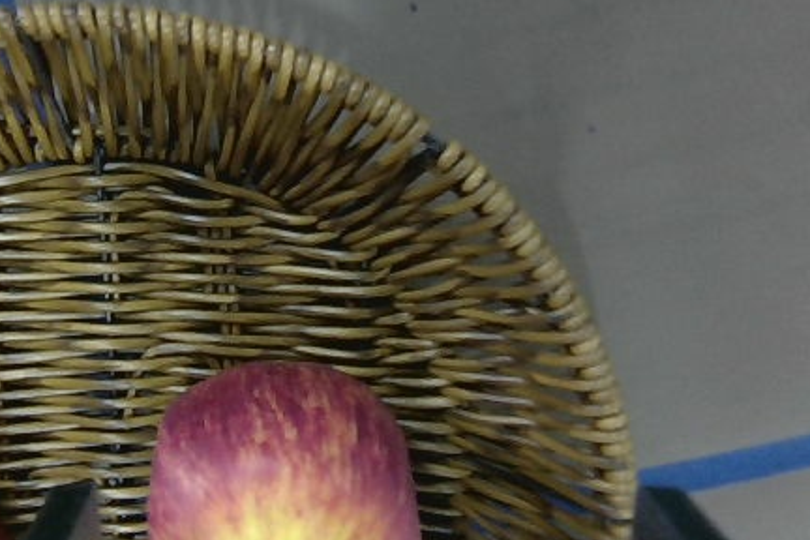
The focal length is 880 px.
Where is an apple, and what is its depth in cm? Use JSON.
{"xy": [284, 520], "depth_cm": 18.6}
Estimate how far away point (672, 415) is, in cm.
24.8
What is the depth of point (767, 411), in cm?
24.7
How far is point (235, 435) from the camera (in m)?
0.193
